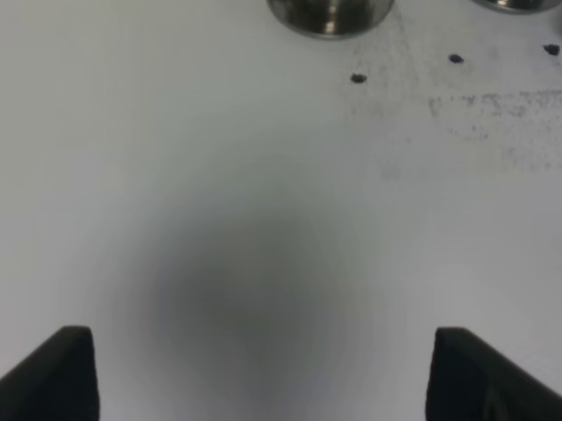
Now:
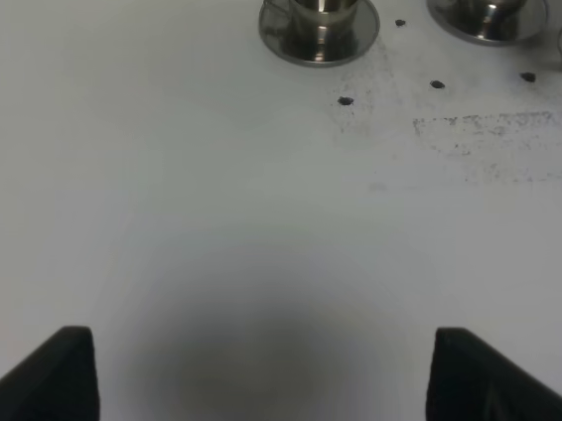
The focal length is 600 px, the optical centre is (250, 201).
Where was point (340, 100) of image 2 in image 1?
[352, 78]
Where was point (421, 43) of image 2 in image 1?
[439, 10]
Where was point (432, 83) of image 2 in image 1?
[450, 58]
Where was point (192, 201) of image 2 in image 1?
[199, 191]
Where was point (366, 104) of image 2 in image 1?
[380, 82]
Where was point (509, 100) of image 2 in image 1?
[531, 77]
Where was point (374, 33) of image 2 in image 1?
[390, 0]
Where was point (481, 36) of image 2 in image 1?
[502, 2]
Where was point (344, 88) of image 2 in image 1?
[356, 64]
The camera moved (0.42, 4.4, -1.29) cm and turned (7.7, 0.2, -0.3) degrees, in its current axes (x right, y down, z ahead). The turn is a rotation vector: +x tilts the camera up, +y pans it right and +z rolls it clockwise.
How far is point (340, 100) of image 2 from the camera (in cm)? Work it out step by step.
Match in image 1: (352, 78)
Lens distortion: small
Corrected for the turn = (352, 78) rotated by (-7.7, -0.2, 0.3) degrees = (348, 161)
Disparity in y = 161 - 100 = 61 px
Pixels from centre = 161 - 201 = -40 px
Depth = (focal length * move down - pixels from centre * move ahead) / disparity = (600 * 4.4 - (-40) * (-1.29)) / 61 = (2640 - 51.6) / 61 = 2588.4 / 61 = 42.4 cm
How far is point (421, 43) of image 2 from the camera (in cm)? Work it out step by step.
Match in image 1: (439, 10)
Lens distortion: small
Corrected for the turn = (439, 10) rotated by (-7.7, -0.2, 0.3) degrees = (431, 97)
Disparity in y = 97 - 43 = 54 px
Pixels from centre = 97 - 201 = -104 px
Depth = (focal length * move down - pixels from centre * move ahead) / disparity = (600 * 4.4 - (-104) * (-1.29)) / 54 = (2640 - 134.16) / 54 = 2505.84 / 54 = 46.4 cm
